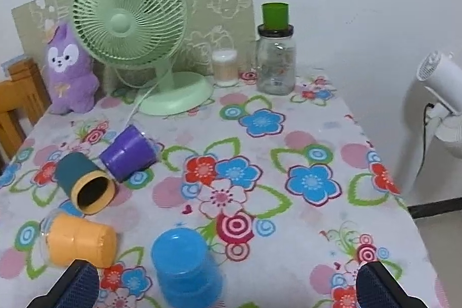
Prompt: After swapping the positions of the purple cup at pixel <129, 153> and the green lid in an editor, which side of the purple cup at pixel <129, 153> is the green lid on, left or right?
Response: Left.

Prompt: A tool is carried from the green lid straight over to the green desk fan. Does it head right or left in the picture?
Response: Left.

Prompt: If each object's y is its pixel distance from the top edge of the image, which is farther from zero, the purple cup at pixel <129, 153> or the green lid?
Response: The purple cup.

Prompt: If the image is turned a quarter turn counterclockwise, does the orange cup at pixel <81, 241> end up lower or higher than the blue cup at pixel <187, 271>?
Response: Lower.

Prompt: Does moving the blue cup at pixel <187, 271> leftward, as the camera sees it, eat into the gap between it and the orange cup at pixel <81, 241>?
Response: Yes.

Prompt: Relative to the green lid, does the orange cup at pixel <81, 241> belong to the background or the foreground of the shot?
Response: The foreground.

